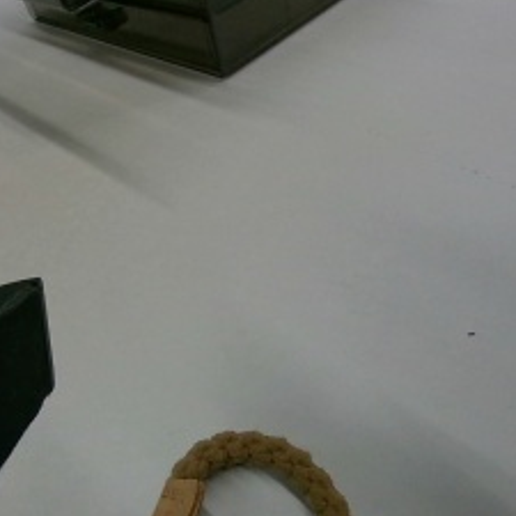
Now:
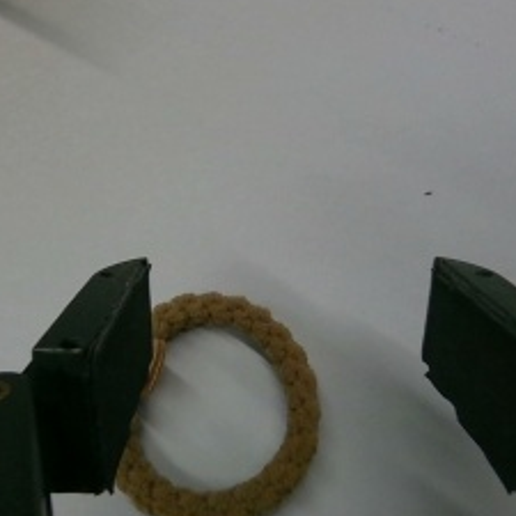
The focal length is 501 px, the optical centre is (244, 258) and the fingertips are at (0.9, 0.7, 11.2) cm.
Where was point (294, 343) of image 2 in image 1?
[336, 492]
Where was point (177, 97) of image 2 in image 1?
[225, 230]
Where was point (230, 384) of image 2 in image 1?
out of view
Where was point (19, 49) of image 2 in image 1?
[85, 183]
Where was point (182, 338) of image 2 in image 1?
[222, 478]
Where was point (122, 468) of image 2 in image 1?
out of view
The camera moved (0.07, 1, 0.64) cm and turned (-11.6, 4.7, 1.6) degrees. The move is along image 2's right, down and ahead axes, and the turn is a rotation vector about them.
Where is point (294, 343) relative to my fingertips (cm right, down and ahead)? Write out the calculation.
In image 1: (336, 492)
Lens distortion: small
Without the rotation = (336, 492) rotated by (11.6, -4.7, -1.6) degrees = (294, 374)
Shift in y = 374 - 343 = 31 px
Pixels from centre = 374 - 258 = 116 px
Depth = (focal length × move down - pixels from centre × move ahead) / shift = (501 × 1 - 116 × 0.64) / 31 = (501 - 74.24) / 31 = 426.76 / 31 = 13.8 cm
Right of the camera = (x - centre x) × depth / focal length = (294 - 244) × 13.8 / 501 = 1.4 cm
Down from the camera = (y - centre y) × depth / focal length = (343 - 258) × 13.8 / 501 = 2.3 cm
From the fingertips = (right, down, depth) - fingertips = (1.4, 2.3, 13.8) - (0.9, 0.7, 11.2) = (0.5, 1.6, 2.6) cm
Would the fingertips close on that exact spot? no
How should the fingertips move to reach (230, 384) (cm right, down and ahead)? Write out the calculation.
In image 1: out of view, so can't triangulate
Depth by eye ≈ 13.2 cm
Right of the camera = (x - centre x) × depth / focal length = (230 - 244) × 13.2 / 501 = -0.4 cm
Down from the camera = (y - centre y) × depth / focal length = (384 - 258) × 13.2 / 501 = 3.3 cm
From the fingertips = (right, down, depth) - fingertips = (-0.4, 3.3, 13.2) - (0.9, 0.7, 11.2) = (-1.3, 2.6, 2.0) cm
Would the fingertips close on that exact spot? no
